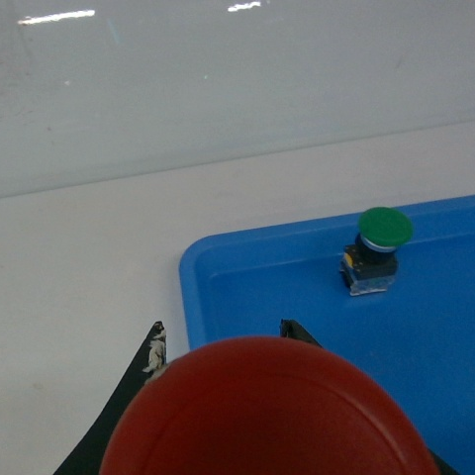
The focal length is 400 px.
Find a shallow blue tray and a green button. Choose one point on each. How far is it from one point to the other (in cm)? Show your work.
Shallow blue tray: at (424, 335), depth: about 32.1 cm
Green button: at (384, 227), depth: about 29.9 cm
Gap across the image: about 9.6 cm
Depth gap = 32.1 - 29.9 = 2.2 cm
Straight-line distance = sqrt(gap across the image^2 + depth gap^2) = sqrt(9.6^2 + 2.2^2) = 9.8 cm
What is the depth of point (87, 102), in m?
0.46
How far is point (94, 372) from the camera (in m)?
0.33
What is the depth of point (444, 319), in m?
0.33
